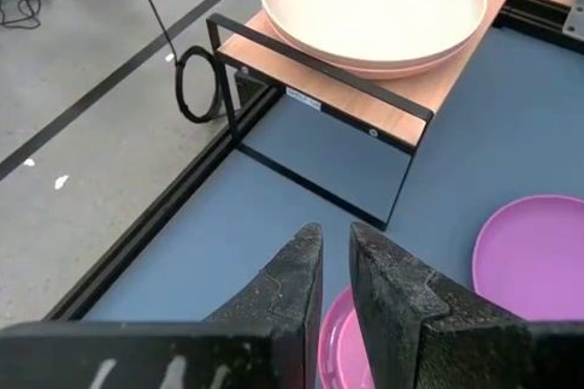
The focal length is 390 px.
- How far must the end effector travel sideways and vertically to aim directly at the pink translucent plate at (568, 266) (centimeters)?
- right 25.1 centimetres and down 16.1 centimetres
- For this image, determine the depth of the pink translucent plate at (568, 266). [centimeters]
- around 38.4 centimetres
